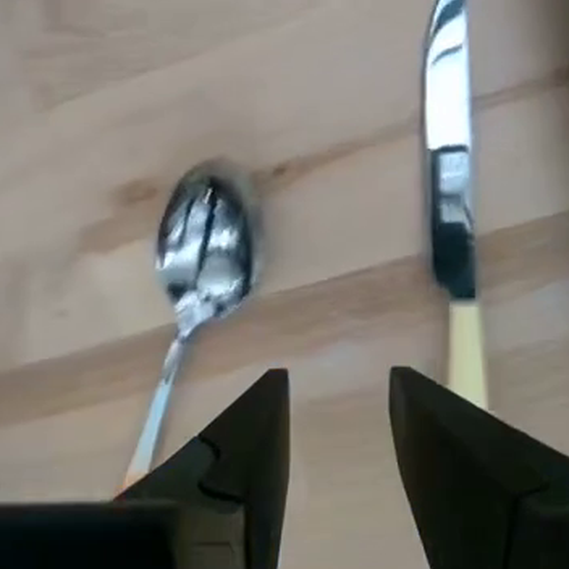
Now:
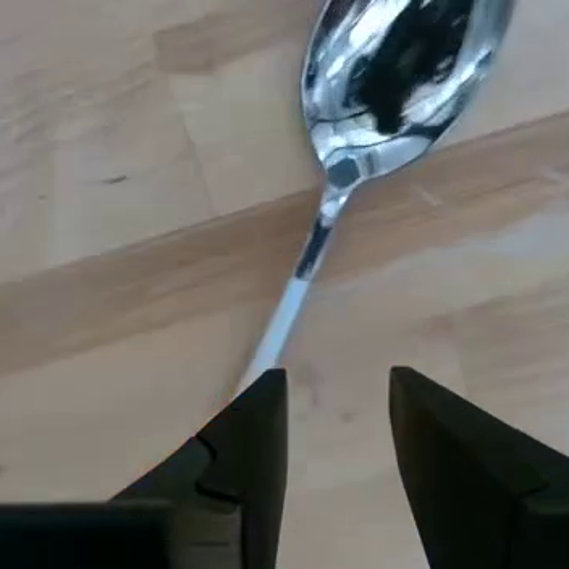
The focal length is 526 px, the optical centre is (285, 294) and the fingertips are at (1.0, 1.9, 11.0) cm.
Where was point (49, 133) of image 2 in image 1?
[24, 284]
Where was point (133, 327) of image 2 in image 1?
[72, 404]
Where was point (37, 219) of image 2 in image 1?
[19, 333]
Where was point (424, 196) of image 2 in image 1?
[254, 328]
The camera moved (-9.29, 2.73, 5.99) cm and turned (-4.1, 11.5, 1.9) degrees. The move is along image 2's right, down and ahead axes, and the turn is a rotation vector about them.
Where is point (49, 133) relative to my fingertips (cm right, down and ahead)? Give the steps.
Same point in image 1: (24, 284)
Lens distortion: small
Corrected for the turn = (24, 284) rotated by (4.1, -11.5, -1.9) degrees = (-127, 254)
Disparity in x = -127 - 49 = -176 px
Pixels from centre = -127 - 285 = -412 px
Depth = (focal length * move right - pixels from centre * move ahead) / disparity = (526 * (-9.29) - (-412) * 5.99) / (-176) = (-4886.54 - (-2467.88)) / (-176) = -2418.66 / (-176) = 13.7 cm
Right of the camera = (x - centre x) * depth / focal length = (49 - 285) * 13.7 / 526 = -6.1 cm
Down from the camera = (y - centre y) * depth / focal length = (133 - 294) * 13.7 / 526 = -4.2 cm
From the fingertips = (right, down, depth) - fingertips = (-6.1, -4.2, 13.7) - (1.0, 1.9, 11.0) = (-7.1, -6.1, 2.7) cm
Between the fingers? no
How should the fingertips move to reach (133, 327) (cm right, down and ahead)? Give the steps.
Same point in image 1: (72, 404)
Lens distortion: small
Corrected for the turn = (72, 404) rotated by (4.1, -11.5, -1.9) degrees = (-56, 384)
Disparity in x = -56 - 133 = -189 px
Pixels from centre = -56 - 285 = -341 px
Depth = (focal length * move right - pixels from centre * move ahead) / disparity = (526 * (-9.29) - (-341) * 5.99) / (-189) = (-4886.54 - (-2042.59)) / (-189) = -2843.95 / (-189) = 15.0 cm
Right of the camera = (x - centre x) * depth / focal length = (133 - 285) * 15.0 / 526 = -4.3 cm
Down from the camera = (y - centre y) * depth / focal length = (327 - 294) * 15.0 / 526 = 0.9 cm
From the fingertips = (right, down, depth) - fingertips = (-4.3, 0.9, 15.0) - (1.0, 1.9, 11.0) = (-5.3, -1.0, 4.0) cm
Between the fingers? no
